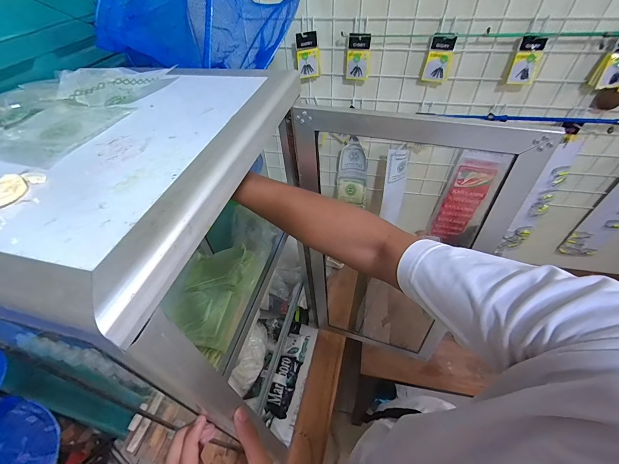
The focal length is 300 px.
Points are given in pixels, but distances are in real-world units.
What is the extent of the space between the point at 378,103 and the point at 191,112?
0.581m

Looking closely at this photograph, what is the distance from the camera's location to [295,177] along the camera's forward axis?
0.460 meters

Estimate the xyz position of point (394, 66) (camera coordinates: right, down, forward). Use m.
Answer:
(0.200, -0.389, 0.695)

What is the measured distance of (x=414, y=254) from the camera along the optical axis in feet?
1.093

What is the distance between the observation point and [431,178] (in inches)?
34.60

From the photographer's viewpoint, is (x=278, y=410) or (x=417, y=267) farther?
(x=278, y=410)

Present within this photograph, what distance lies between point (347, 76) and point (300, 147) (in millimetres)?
409

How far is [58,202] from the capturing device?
0.224 metres

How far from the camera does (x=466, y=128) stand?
321 mm

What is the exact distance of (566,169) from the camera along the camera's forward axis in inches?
29.92

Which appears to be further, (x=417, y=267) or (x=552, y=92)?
(x=552, y=92)

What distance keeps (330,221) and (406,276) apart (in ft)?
0.386

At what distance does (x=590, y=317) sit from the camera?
21.1cm

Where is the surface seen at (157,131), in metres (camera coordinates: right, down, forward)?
(-0.149, -0.098, 0.291)

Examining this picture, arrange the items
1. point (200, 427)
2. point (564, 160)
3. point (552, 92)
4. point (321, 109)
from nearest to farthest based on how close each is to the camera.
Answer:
point (200, 427) < point (321, 109) < point (552, 92) < point (564, 160)

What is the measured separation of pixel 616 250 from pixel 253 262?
1085 millimetres

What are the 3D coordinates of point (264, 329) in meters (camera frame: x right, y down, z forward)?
(-0.119, 0.254, 0.775)

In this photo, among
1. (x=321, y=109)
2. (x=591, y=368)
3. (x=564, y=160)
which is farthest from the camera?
(x=564, y=160)

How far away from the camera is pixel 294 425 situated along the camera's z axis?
676 millimetres

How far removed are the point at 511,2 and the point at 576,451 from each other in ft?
2.421

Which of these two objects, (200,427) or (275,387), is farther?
(275,387)

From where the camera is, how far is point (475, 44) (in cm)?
63.6

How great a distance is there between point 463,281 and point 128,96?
41.8 centimetres
